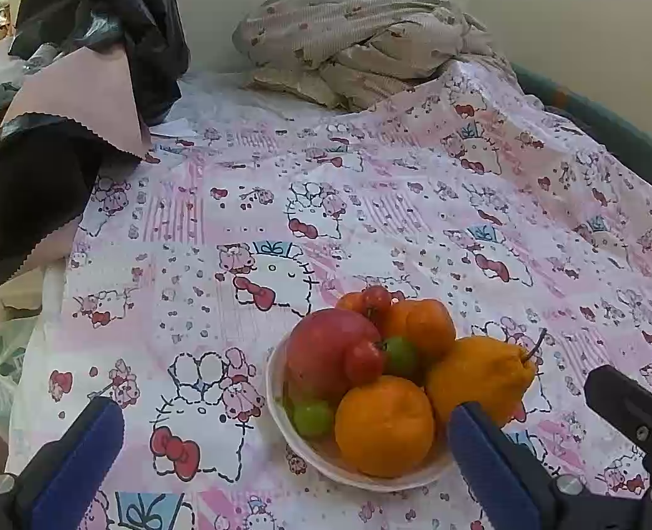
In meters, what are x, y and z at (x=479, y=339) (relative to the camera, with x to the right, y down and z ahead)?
(0.126, 0.058, 0.291)

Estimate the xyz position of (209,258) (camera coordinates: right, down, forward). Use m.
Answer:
(-0.142, -0.009, 0.459)

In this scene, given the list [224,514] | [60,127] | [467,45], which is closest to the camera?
[224,514]

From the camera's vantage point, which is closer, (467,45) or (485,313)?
(485,313)

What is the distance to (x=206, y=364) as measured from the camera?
0.341m

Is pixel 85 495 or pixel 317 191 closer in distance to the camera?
pixel 85 495

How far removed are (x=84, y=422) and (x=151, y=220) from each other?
1.488ft

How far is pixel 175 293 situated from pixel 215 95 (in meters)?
0.919

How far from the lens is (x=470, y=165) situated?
0.792 m

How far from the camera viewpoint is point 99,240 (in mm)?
428

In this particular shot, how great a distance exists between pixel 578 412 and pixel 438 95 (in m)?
0.762

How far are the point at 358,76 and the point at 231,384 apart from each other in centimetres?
90.9

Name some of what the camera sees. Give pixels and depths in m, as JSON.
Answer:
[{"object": "crumpled blanket", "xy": [362, 40], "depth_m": 0.957}, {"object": "white bowl", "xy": [314, 456], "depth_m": 0.267}, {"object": "pink cloth", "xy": [407, 191], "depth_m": 0.646}, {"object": "big red tomato", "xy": [326, 350], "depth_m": 0.294}]

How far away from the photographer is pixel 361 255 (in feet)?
1.694

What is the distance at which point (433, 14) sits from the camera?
34.00 inches

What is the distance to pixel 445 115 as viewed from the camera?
32.58 inches

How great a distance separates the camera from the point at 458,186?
0.693 metres

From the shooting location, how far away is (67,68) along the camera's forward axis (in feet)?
1.412
